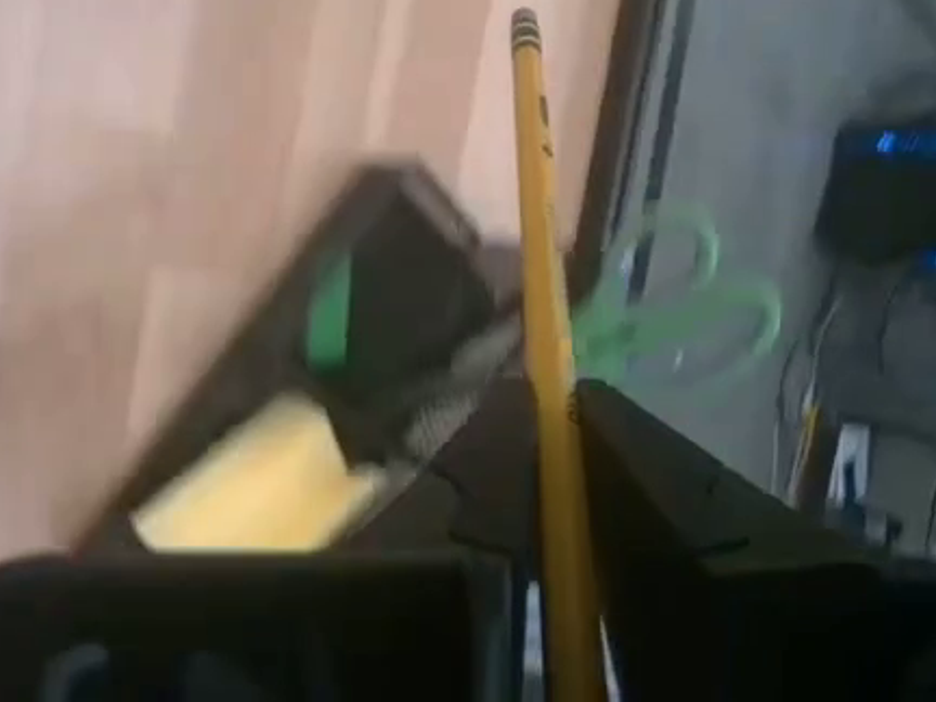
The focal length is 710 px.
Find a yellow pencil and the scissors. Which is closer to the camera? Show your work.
Yellow pencil: pixel (568, 575), depth ≈ 8.3 cm
Scissors: pixel (622, 330), depth ≈ 28.5 cm
Comparison: 8.3 < 28.5
Answer: yellow pencil
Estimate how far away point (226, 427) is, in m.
0.276
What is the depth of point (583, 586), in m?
0.083
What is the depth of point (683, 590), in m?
0.063
